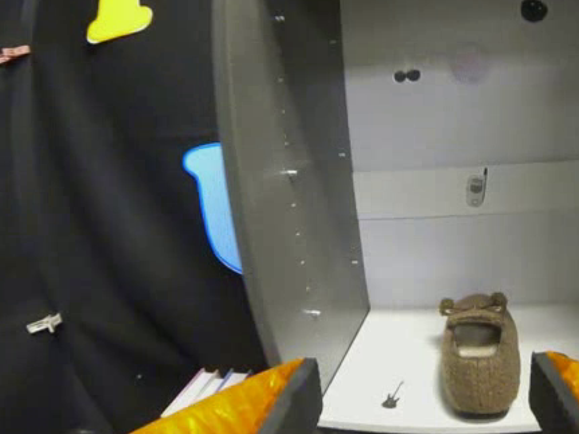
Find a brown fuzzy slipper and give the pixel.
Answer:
(478, 358)

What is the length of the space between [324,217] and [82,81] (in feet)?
2.29

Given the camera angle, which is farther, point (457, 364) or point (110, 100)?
point (110, 100)

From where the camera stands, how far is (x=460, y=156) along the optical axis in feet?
1.71

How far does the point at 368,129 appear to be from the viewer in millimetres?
558

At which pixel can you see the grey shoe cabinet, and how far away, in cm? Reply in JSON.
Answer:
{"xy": [290, 120], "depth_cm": 40.1}

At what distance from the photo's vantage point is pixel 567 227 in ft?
1.59

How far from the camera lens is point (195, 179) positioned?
818 mm

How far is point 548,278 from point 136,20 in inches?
35.85

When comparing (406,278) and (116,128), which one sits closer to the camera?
(406,278)

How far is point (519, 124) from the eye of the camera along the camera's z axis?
47.9cm

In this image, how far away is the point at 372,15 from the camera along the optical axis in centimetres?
51.6

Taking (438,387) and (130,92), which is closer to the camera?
(438,387)

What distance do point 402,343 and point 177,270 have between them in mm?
520

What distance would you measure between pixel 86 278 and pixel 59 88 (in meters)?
0.48

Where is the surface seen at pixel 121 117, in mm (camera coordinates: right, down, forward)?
(-353, -213, 833)

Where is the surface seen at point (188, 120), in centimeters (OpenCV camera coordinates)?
(-19.6, -19.8, 79.7)

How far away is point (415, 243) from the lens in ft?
1.87

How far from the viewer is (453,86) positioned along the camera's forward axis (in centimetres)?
50.0
